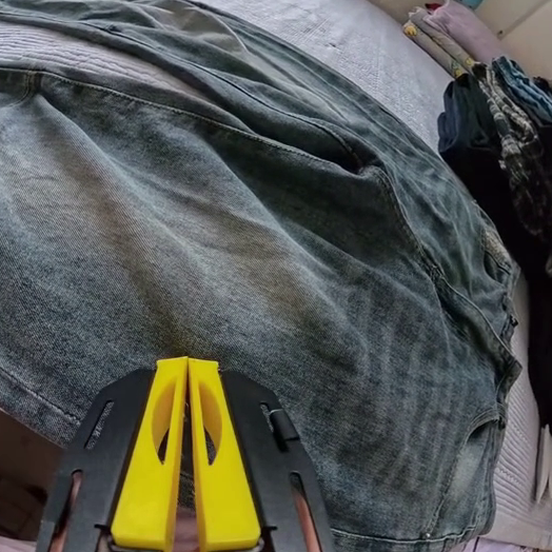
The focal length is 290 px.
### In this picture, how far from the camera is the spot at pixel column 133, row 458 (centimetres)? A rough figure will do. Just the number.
6

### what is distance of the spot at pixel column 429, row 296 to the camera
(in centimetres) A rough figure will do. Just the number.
25

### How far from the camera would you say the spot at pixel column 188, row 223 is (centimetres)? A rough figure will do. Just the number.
18

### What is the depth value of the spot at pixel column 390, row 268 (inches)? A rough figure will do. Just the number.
9

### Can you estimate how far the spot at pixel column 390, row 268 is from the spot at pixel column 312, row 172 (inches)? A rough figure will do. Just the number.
4

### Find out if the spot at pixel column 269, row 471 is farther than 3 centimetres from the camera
yes

